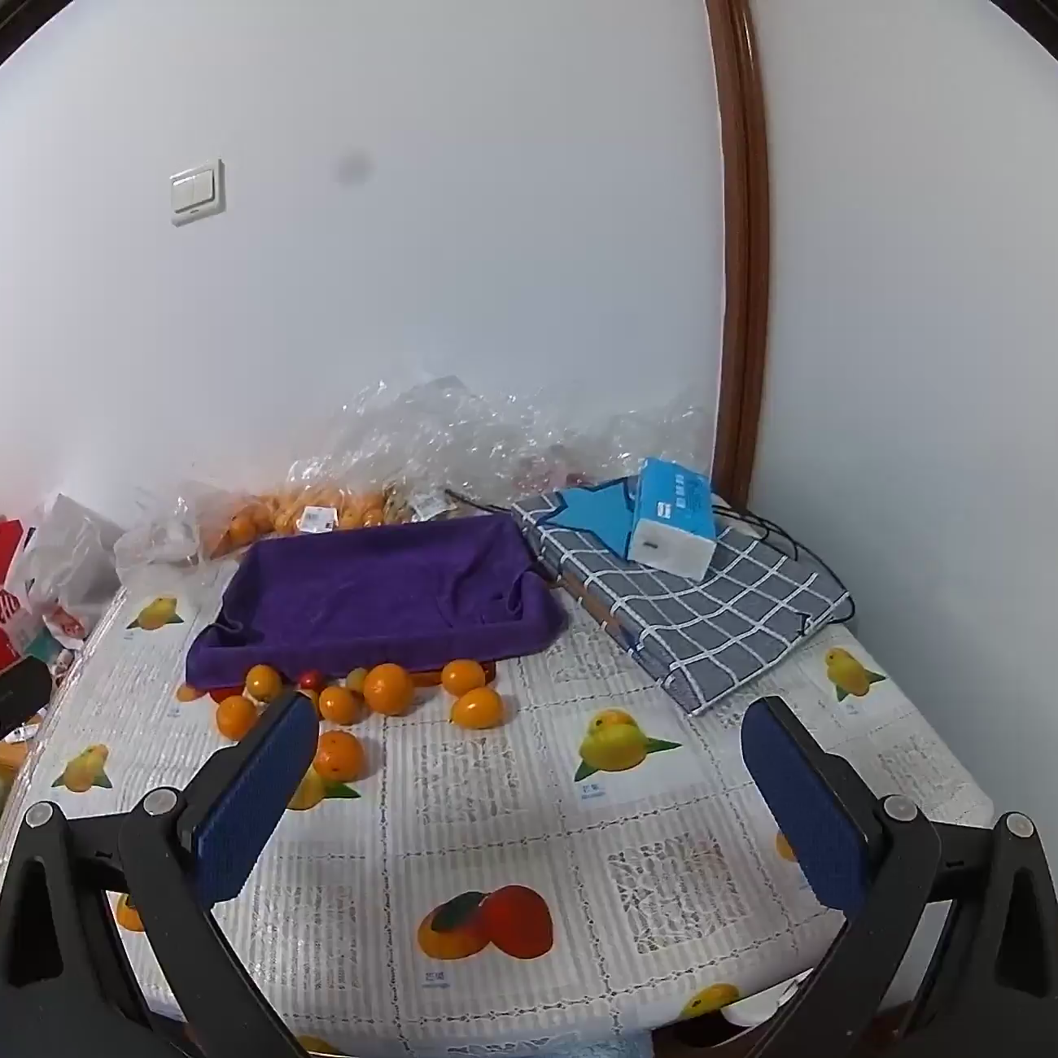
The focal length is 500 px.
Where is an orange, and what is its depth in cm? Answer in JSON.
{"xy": [387, 688], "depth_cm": 38.0}
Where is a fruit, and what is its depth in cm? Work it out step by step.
Position in the image: (478, 710)
Endpoints: (451, 707), (504, 707)
Size in the image = 504 − 451 = 53 px
Real size ≈ 4.2 cm
Depth = focal length × real size / size in the image = 500 × 4.2 / 53 = 39.6 cm
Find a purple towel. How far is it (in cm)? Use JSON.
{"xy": [432, 592], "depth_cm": 52.5}
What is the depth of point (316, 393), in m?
0.650
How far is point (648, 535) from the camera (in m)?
0.507
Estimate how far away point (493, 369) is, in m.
0.686
